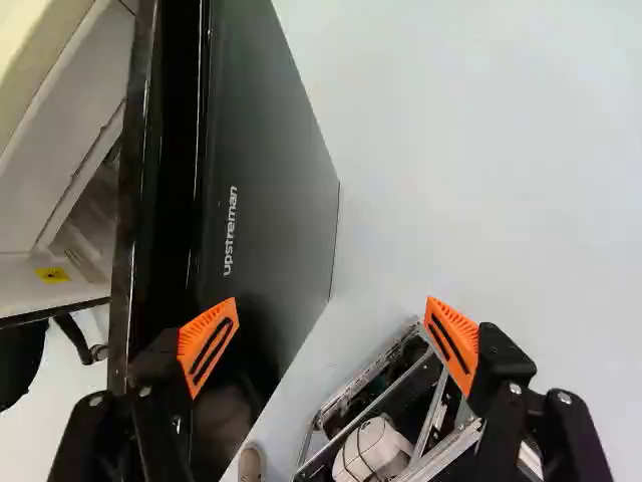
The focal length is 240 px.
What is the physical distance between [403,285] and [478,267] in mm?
277

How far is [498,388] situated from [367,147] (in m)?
0.941

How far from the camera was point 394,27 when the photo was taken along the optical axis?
35.68 inches

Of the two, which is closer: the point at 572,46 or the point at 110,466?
the point at 110,466

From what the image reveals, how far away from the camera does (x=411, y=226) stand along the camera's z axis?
904mm

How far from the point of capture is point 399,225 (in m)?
0.909

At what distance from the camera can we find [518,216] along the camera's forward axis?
0.859 meters

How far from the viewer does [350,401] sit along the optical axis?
836 millimetres

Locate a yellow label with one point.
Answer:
(54, 273)

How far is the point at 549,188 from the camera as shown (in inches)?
33.34

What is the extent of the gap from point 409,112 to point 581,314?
3.153 ft

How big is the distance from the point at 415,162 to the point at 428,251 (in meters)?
0.340

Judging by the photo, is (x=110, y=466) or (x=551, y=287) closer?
(x=110, y=466)

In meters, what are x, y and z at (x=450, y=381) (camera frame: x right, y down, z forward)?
(0.237, 0.255, 0.467)

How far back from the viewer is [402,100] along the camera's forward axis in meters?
0.905

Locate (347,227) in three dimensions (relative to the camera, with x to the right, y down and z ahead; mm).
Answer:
(68, -90, 929)

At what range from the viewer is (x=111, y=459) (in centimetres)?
9.5
